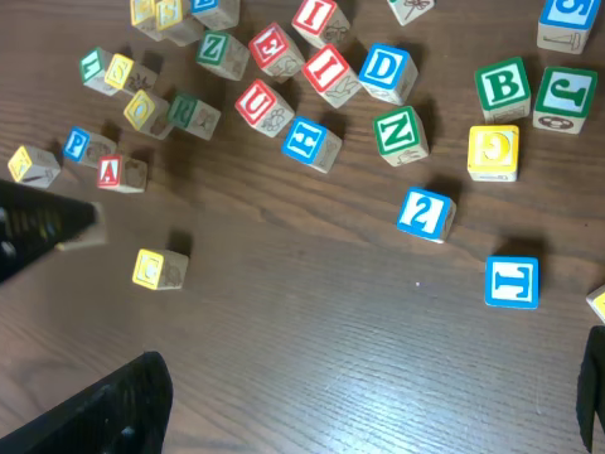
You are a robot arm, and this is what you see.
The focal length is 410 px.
<question>Of two statements, 'the blue-edged cube @ (x=511, y=271) is left of the centre' and 'the blue-edged cube @ (x=511, y=271) is right of the centre', which is true, the second or the first?
A. the second
B. the first</question>
<answer>A.</answer>
<question>If the photo were mistakenly rotated 180 degrees and then flipped top-to-bottom, which side of centre would the blue-edged cube @ (x=511, y=271) be on, right or left?
A. right
B. left</question>
<answer>B.</answer>
